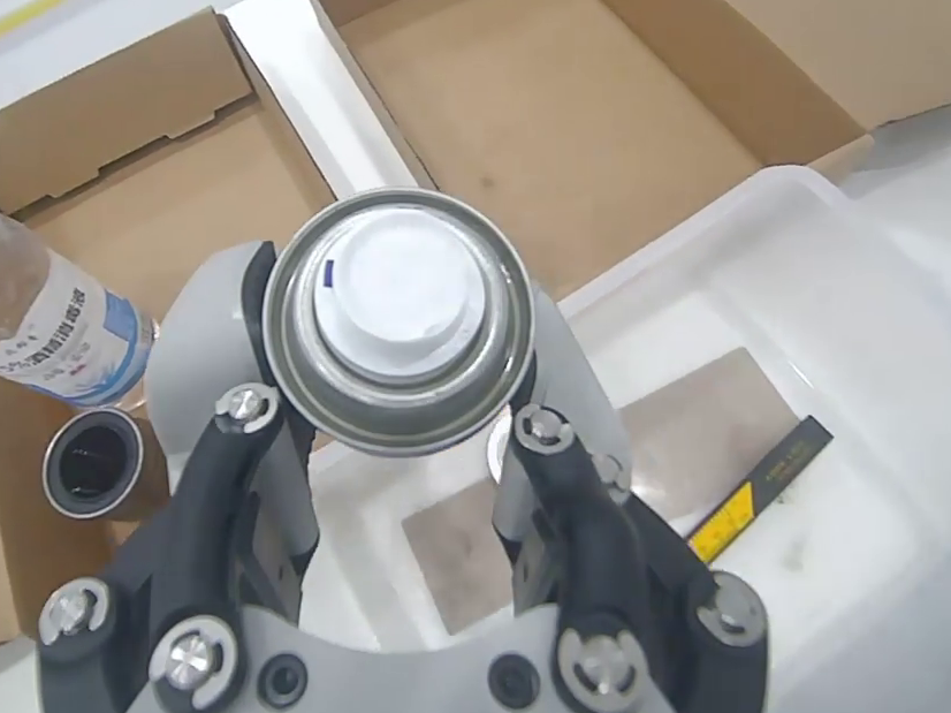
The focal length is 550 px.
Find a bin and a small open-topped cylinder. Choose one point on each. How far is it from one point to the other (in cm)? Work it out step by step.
Bin: at (824, 188), depth ≈ 23.5 cm
Small open-topped cylinder: at (94, 461), depth ≈ 26.9 cm
Offset across the image ≈ 36.2 cm
Depth offset = 26.9 - 23.5 = 3.4 cm
Distance = √(offset across the image² + depth offset²) = √(36.2² + 3.4²) = 36.4 cm
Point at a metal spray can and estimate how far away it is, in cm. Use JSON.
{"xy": [398, 341], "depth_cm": 8.9}
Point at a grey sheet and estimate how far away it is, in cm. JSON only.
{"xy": [708, 410], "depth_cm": 29.4}
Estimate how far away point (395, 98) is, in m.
0.410
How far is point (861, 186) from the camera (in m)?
0.337
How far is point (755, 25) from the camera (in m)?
0.314
